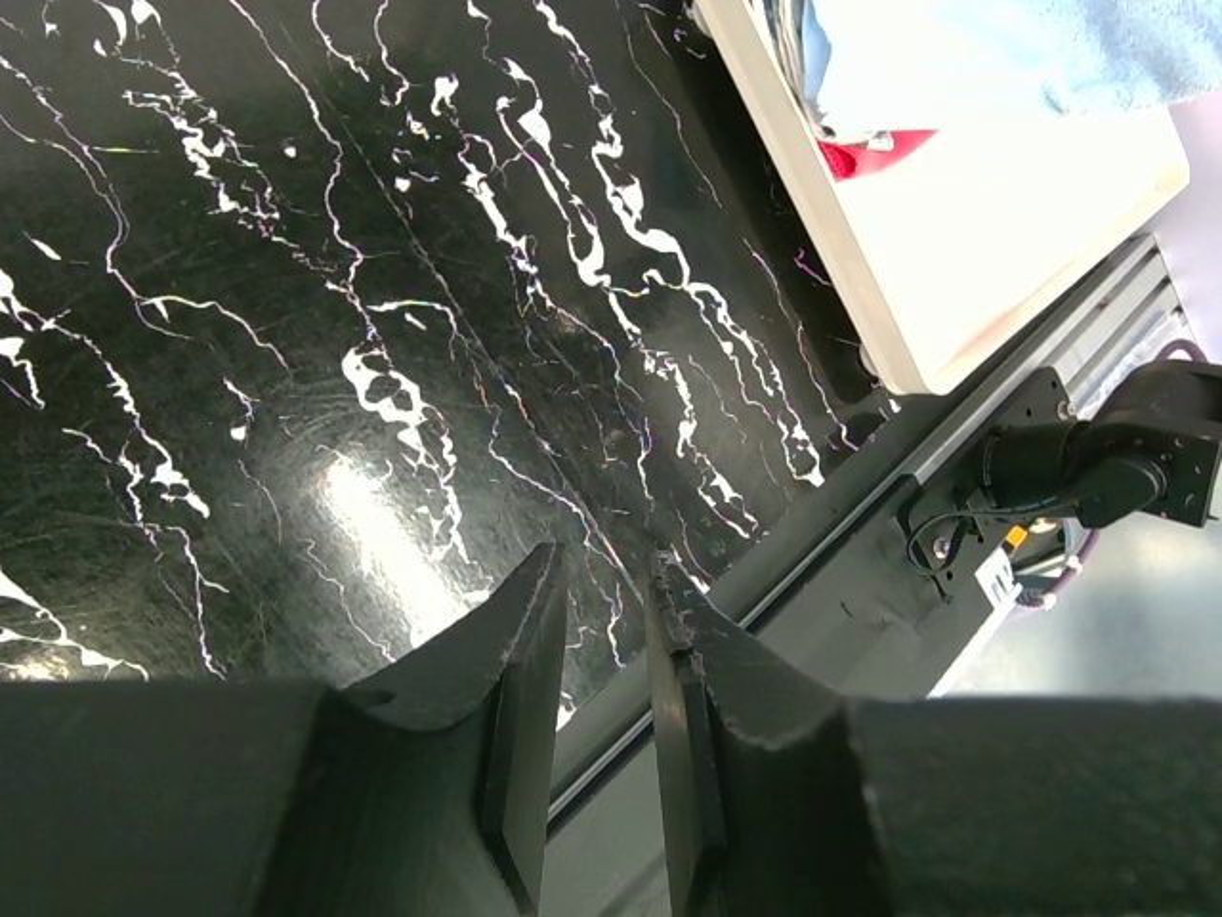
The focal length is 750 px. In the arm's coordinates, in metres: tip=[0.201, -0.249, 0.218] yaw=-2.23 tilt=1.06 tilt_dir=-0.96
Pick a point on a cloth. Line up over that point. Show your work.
Cloth: pixel (888, 65)
Where the gripper would land: (389, 553)
Offset right in the image ≈ 0.216 m
Offset up in the image ≈ 0.248 m
Image right, in the arm's axes = (cos(yaw), sin(yaw)) = (cos(-2.23), sin(-2.23)) = (-0.612, -0.790)
Image up, in the arm's axes = (-sin(yaw), cos(yaw)) = (0.790, -0.612)
Move = offset right · image right + offset up · image up = 0.216 · (-0.612, -0.790) + 0.248 · (0.790, -0.612) = (0.064, -0.322) m
Target = tip + move = (0.201, -0.249) + (0.064, -0.322) = (0.265, -0.571) m
Length of the move = √(0.064² + (-0.322)²) = 0.328 m
Lined up before the move (within 0.02 m)? 0.328 ≥ 0.02, so no
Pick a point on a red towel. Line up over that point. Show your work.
Red towel: pixel (850, 161)
Where the gripper would land: (389, 553)
Offset right in the image ≈ 0.230 m
Offset up in the image ≈ 0.220 m
Image right, in the arm's axes = (cos(yaw), sin(yaw)) = (cos(-2.23), sin(-2.23)) = (-0.612, -0.790)
Image up, in the arm's axes = (-sin(yaw), cos(yaw)) = (0.790, -0.612)
Move = offset right · image right + offset up · image up = 0.230 · (-0.612, -0.790) + 0.220 · (0.790, -0.612) = (0.033, -0.316) m
Target = tip + move = (0.201, -0.249) + (0.033, -0.316) = (0.234, -0.565) m
Length of the move = √(0.033² + (-0.316)²) = 0.318 m
Lined up before the move (within 0.02 m)? 0.318 ≥ 0.02, so no
